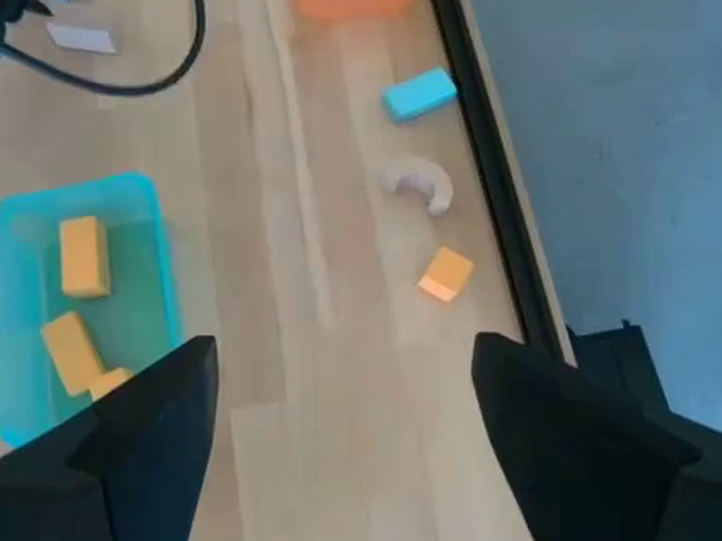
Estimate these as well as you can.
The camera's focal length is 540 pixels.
The orange block at (445,276) is how far from the spot at pixel (367,224)?
Answer:
Around 3.3 inches.
The spot at pixel (463,4) is how far from the spot at pixel (156,390)?
Answer:
Around 21.9 inches.
The spot at pixel (638,258) is how far from the spot at pixel (590,166)?
Answer:
Around 10.0 inches.
The spot at pixel (30,326) is how far from the spot at pixel (204,118)?
Answer:
Around 9.3 inches.
camera distance: the orange block at (445,276) less than the spot at pixel (590,166)?
Answer:
Yes.
which one closer to camera, the spot at pixel (367,224) or the spot at pixel (156,390)?
Answer:
The spot at pixel (156,390).
Determine whether the spot at pixel (638,258) is located at a distance greater than 26 inches from the camera.
Answer:
Yes.
Which is the more faraway one, the spot at pixel (30,326) or the spot at pixel (463,4)?
Answer:
The spot at pixel (463,4).
